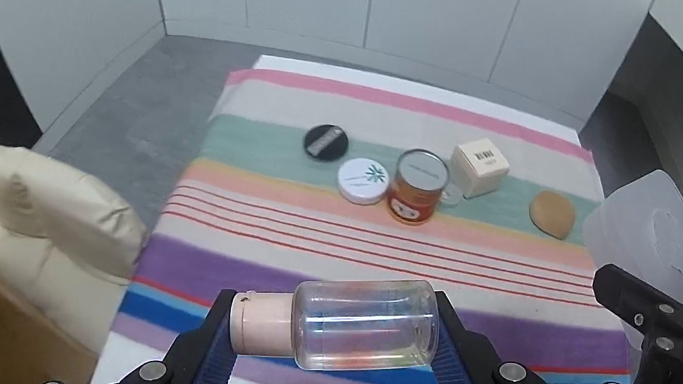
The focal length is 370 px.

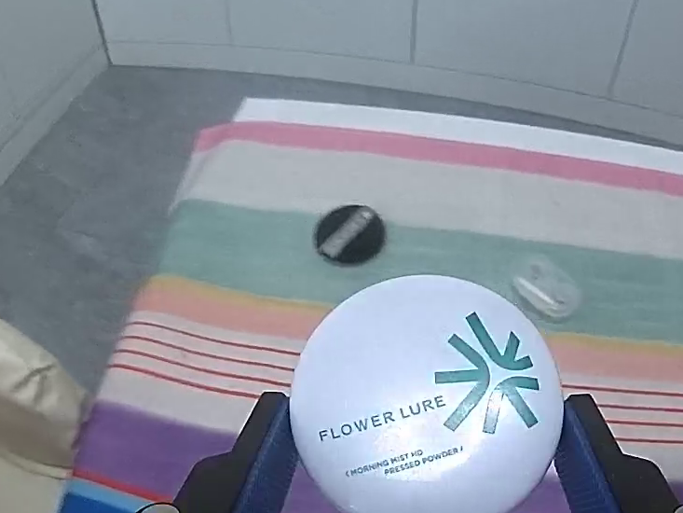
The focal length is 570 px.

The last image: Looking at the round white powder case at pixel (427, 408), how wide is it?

5.6 cm

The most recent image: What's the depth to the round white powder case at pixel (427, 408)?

10.9 cm

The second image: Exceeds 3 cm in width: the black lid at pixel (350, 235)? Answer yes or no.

yes

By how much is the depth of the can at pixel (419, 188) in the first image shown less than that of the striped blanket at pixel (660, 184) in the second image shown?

16.7 cm

